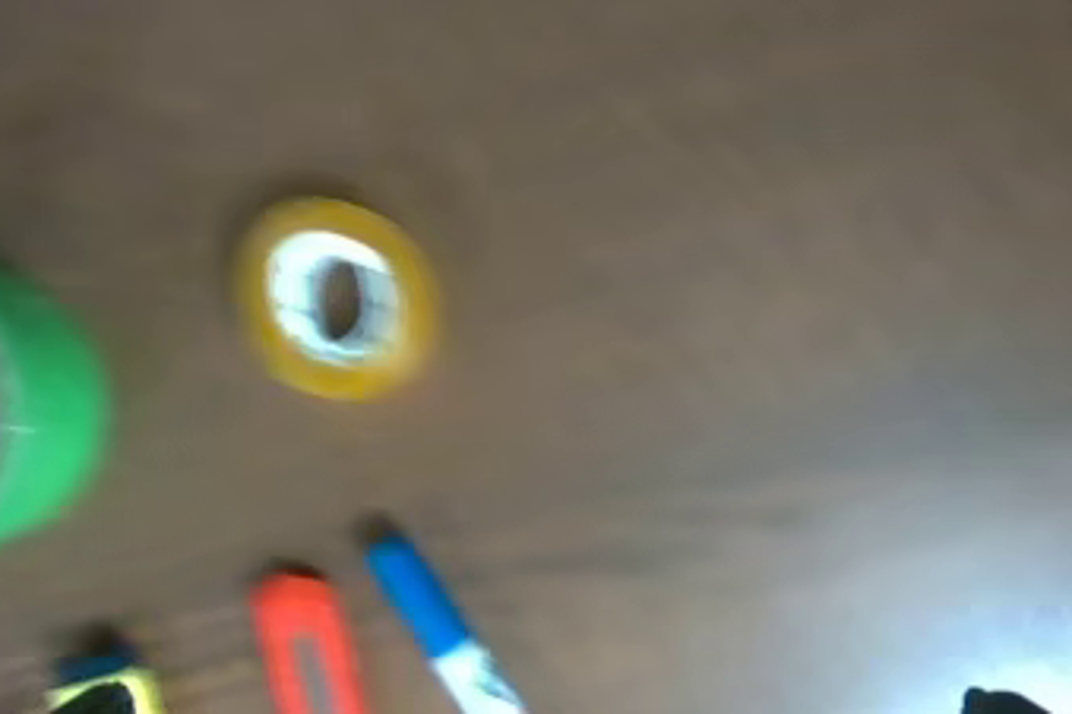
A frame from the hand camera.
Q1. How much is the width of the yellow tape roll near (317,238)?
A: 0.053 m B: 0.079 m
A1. A

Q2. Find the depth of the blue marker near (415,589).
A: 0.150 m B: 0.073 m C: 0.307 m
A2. C

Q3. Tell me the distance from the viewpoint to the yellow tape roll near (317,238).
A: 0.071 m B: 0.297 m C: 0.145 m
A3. B

